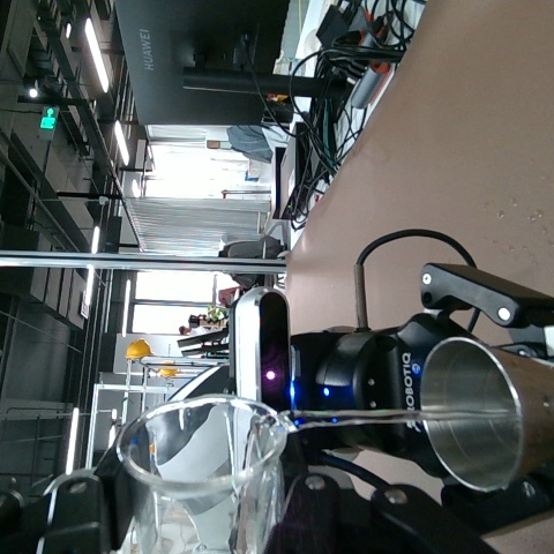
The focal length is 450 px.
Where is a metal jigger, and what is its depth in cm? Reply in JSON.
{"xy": [471, 375], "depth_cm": 19.8}
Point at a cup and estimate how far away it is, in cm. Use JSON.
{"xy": [202, 456], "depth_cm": 16.1}
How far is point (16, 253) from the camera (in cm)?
138.7
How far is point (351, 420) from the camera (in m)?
0.240
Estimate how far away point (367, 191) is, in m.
0.723
